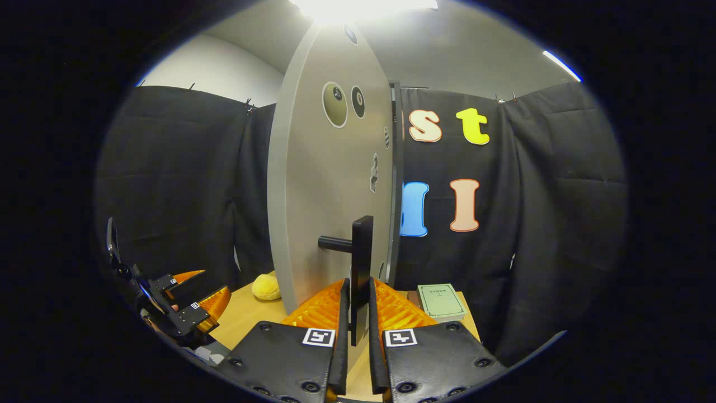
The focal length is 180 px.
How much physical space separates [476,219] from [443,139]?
38.6 centimetres

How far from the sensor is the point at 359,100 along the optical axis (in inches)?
5.48

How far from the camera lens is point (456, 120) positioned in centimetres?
57.7

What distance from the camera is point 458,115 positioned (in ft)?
1.882

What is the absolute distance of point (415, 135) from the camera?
605 millimetres

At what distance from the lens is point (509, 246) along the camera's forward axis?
60.9 centimetres

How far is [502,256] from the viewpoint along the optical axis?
2.040 ft

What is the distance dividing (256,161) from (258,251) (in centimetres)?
46.0

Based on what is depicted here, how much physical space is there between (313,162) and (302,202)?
0.088ft

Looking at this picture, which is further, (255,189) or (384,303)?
(255,189)

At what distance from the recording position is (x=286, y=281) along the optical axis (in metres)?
0.086

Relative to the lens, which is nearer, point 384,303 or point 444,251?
point 384,303

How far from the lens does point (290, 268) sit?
0.277 ft

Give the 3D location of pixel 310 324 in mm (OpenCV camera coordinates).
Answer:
(-24, 66, 68)

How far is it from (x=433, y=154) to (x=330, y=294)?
64.5 cm

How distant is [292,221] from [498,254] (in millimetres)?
904

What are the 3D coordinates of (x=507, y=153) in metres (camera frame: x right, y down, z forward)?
(0.635, -0.256, 0.546)

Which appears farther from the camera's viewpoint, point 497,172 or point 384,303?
point 497,172

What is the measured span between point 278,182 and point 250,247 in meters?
0.833

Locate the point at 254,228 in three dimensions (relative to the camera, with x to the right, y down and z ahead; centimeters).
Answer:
(-46.6, 11.4, 70.3)

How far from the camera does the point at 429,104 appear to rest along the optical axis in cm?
58.3
